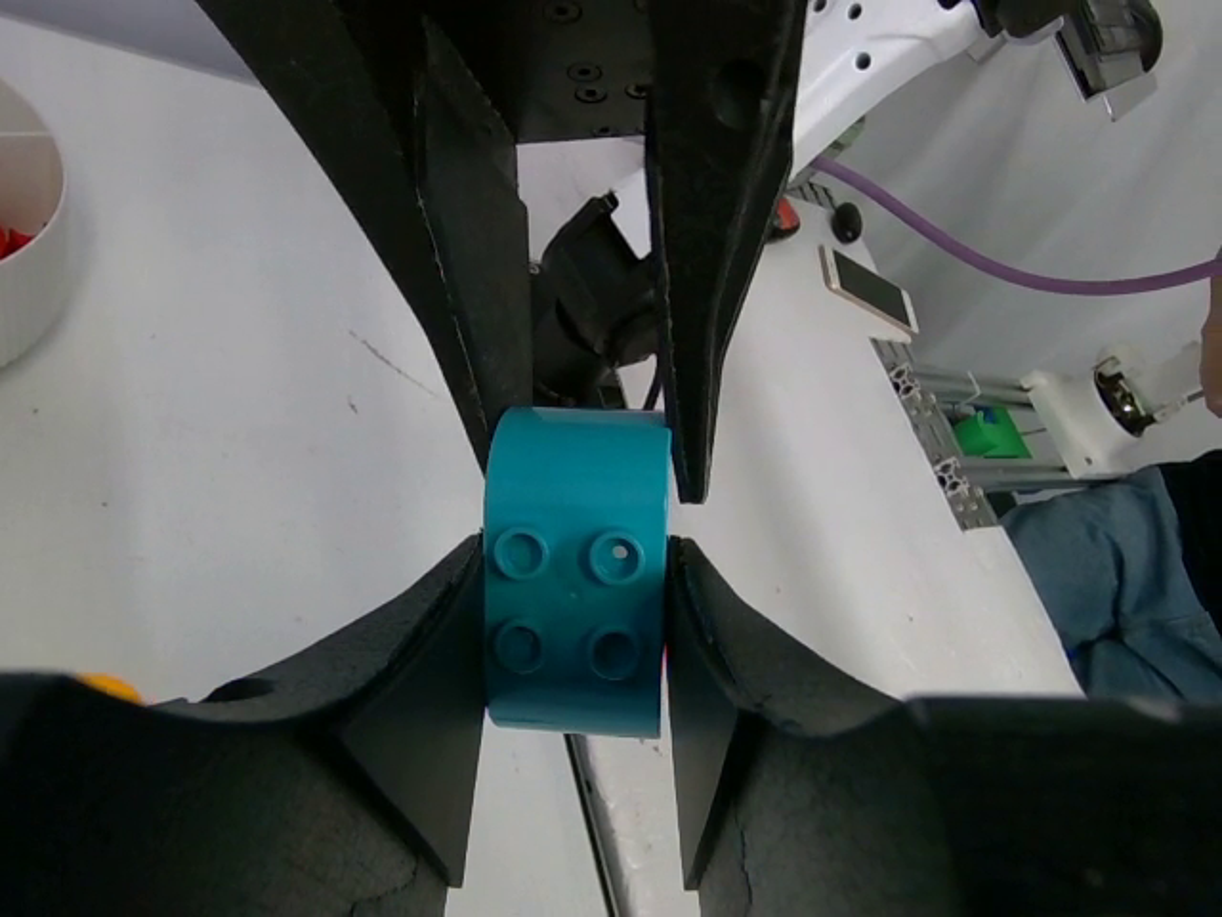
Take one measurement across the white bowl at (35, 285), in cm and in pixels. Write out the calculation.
Actual size ≈ 10.2 cm
Edge pixels: (35, 113), (35, 341)
Size in pixels = 341 - 113 = 228 px
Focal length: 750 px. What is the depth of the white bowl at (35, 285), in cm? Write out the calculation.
Depth = focal length · actual size / size in pixels = 750 · 10.2 / 228 = 33.6 cm
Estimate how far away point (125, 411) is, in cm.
38.5
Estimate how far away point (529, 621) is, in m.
0.125
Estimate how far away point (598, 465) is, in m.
0.127
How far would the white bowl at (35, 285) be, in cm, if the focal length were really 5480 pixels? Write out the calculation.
Depth = focal length · actual size / size in pixels = 5480 · 10.2 / 228 = 245.2 cm
